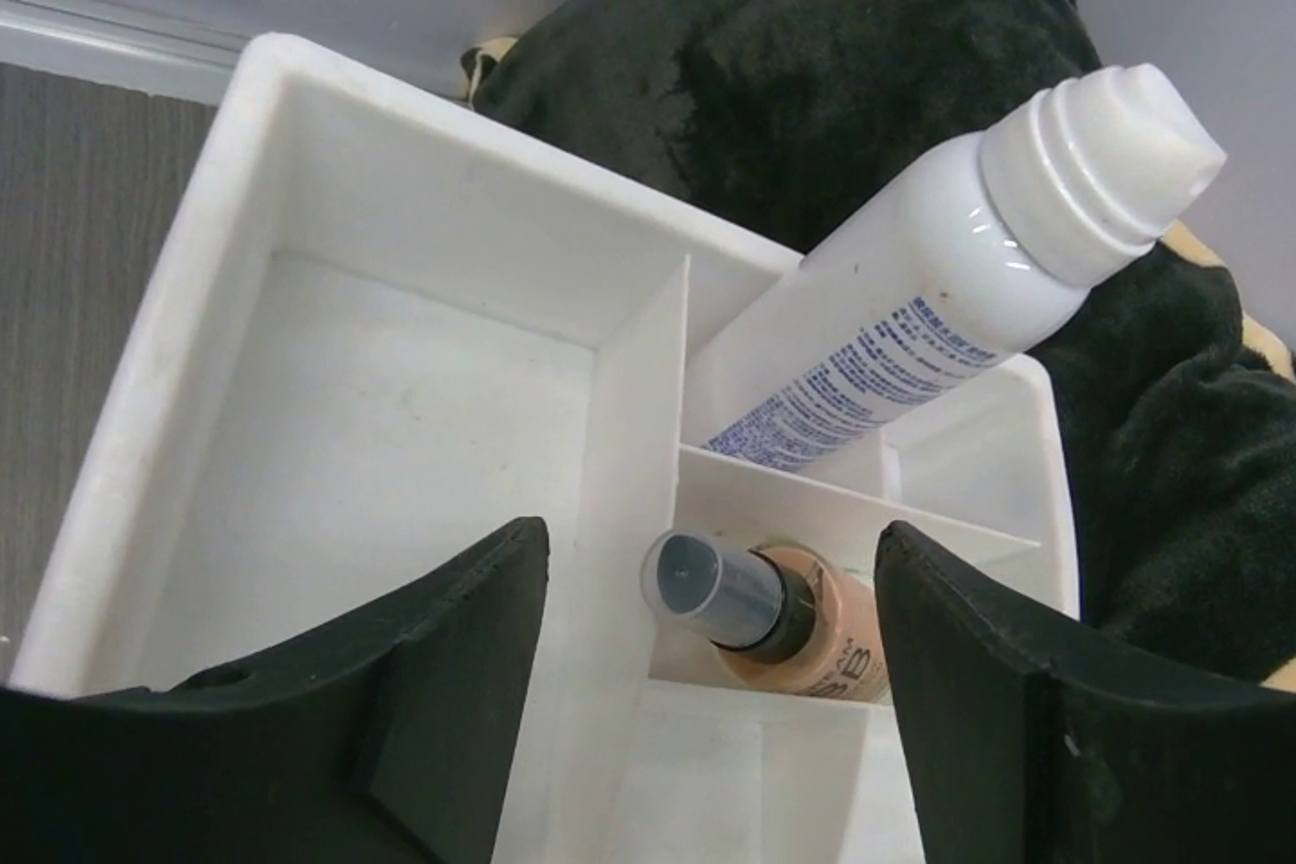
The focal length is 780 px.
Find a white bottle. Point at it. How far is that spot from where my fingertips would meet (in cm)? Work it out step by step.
Where the fingertips would meet: at (705, 536), depth ≈ 14.9 cm
White bottle: at (962, 269), depth ≈ 13.8 cm
Ahead = object depth − fingertip depth = 13.8 − 14.9 = -1.1 cm
Right of the fingertips ≈ 4.6 cm
Down from the fingertips ≈ -4.9 cm
Total distance = √(ahead² + right² + down²) = √((-1.1)² + 4.6² + (-4.9)²) = 6.8 cm
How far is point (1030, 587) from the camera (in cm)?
23.1
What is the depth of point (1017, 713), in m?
0.078
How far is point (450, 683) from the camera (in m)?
0.097
